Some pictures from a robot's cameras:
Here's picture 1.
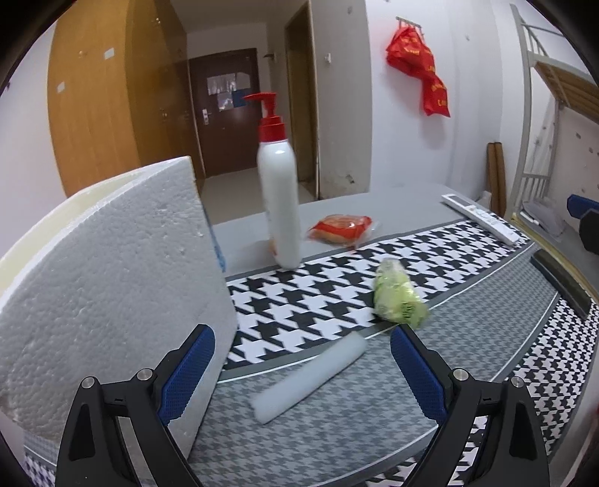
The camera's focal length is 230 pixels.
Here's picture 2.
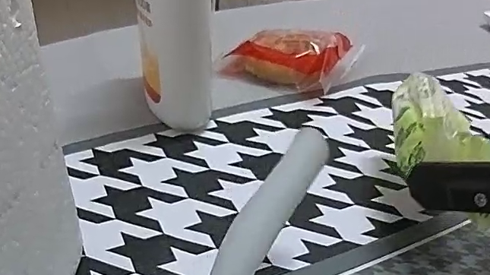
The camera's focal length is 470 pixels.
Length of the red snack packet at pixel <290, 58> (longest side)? Approx. 8.0cm.
